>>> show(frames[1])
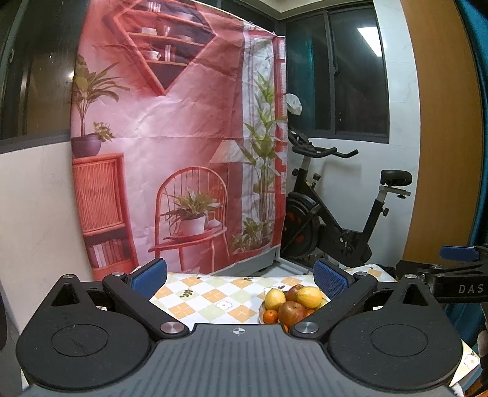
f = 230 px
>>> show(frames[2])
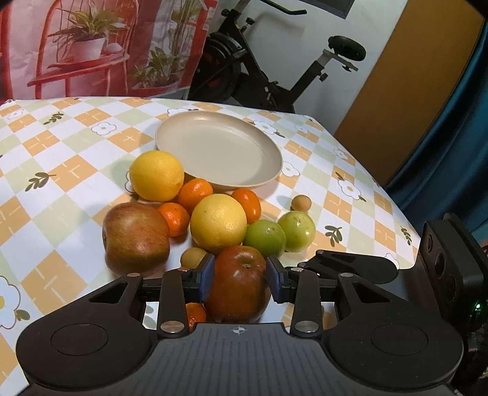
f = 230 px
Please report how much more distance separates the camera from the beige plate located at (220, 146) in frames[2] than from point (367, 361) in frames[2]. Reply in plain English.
The beige plate located at (220, 146) in frames[2] is 0.318 meters farther back.

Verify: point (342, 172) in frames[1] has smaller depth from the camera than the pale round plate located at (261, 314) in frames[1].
No.

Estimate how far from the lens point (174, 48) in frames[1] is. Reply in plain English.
It's 0.817 meters away.

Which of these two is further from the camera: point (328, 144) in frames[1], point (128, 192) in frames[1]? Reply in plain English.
Point (328, 144) in frames[1] is the farther one.

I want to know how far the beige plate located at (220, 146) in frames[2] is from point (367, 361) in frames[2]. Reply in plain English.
Close to 0.351 meters.

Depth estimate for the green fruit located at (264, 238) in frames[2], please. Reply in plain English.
About 0.215 meters.

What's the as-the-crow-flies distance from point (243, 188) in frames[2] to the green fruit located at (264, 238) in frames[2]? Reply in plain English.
Roughly 0.082 meters in a straight line.

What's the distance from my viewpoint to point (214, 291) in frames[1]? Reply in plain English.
Point (214, 291) in frames[1] sits about 0.648 meters away.

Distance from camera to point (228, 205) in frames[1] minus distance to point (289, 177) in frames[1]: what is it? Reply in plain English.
Approximately -0.395 meters.

